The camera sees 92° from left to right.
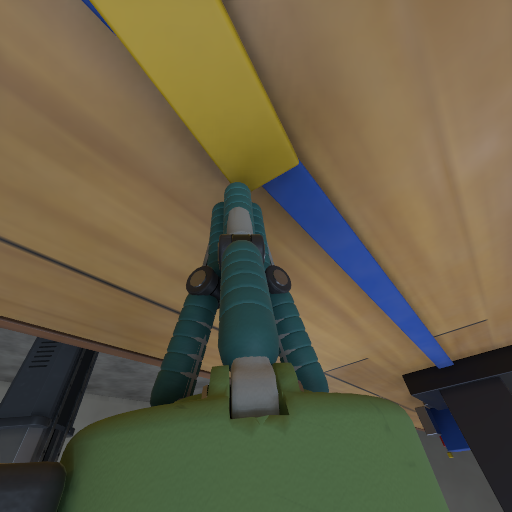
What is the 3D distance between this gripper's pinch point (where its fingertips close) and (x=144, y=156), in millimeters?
70

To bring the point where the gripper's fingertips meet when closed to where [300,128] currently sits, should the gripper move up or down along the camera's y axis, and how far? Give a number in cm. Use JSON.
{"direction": "up", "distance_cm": 5.2}

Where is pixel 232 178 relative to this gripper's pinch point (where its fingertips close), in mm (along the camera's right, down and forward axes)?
(-4, -24, 11)

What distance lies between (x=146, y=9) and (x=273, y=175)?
3.30 inches

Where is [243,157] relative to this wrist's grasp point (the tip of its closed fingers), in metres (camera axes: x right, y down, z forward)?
(0.003, -0.032, 0.003)

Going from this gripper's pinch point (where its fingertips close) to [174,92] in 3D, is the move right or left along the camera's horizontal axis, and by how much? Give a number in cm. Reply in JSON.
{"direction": "left", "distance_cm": 2.6}

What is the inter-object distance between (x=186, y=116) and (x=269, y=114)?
3.9 centimetres

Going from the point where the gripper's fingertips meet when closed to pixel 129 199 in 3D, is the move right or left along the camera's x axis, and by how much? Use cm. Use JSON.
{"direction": "left", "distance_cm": 7.5}

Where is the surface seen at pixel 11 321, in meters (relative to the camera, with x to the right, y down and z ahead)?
(-0.252, 0.068, 0.254)

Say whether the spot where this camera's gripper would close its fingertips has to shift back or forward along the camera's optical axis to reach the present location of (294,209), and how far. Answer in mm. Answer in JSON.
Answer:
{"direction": "forward", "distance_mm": 45}

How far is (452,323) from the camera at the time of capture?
0.353 m

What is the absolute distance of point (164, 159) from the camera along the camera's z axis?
147mm

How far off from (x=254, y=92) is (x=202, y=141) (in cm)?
3.4

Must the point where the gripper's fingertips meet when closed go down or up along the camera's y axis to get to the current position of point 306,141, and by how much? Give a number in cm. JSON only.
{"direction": "up", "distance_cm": 4.7}

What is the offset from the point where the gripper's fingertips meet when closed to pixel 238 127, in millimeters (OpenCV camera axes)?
(1, -42, -8)

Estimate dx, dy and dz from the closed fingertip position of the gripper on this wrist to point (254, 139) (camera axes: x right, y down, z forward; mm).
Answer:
(9, -39, -3)

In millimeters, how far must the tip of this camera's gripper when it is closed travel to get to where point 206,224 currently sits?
63

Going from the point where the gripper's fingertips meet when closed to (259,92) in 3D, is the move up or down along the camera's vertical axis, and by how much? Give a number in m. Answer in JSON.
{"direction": "up", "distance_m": 0.053}

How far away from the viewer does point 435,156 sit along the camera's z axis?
16.0 centimetres

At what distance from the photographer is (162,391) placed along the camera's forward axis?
79 millimetres
